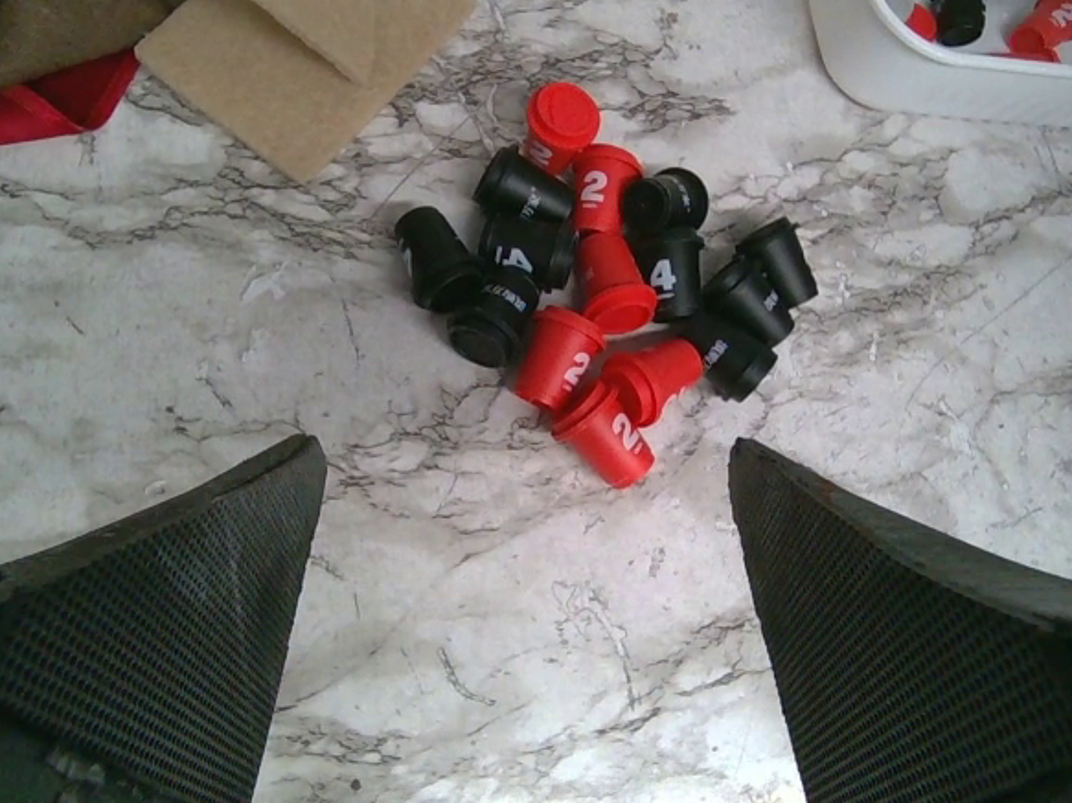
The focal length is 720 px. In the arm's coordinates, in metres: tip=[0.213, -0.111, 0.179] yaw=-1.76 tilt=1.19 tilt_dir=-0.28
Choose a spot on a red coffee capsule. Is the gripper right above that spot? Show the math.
Red coffee capsule: at (598, 427)
Spot straight below the gripper: (430, 521)
Error right in the picture ≈ 0.068 m
Error up in the picture ≈ 0.038 m
Picture right, in the arm's axes = (cos(yaw), sin(yaw)) = (cos(-1.76), sin(-1.76)) = (-0.188, -0.982)
Picture up, in the arm's axes = (-sin(yaw), cos(yaw)) = (0.982, -0.188)
Move = error right × picture right + error up × picture up = 0.068 × (-0.188, -0.982) + 0.038 × (0.982, -0.188) = (0.025, -0.074) m
Goal = tip + move = (0.213, -0.111) + (0.025, -0.074) = (0.238, -0.185) m
Length of the move = √(0.025² + (-0.074)²) = 0.078 m
Lined up (within 0.02 m)? 0.078 ≥ 0.02, so no
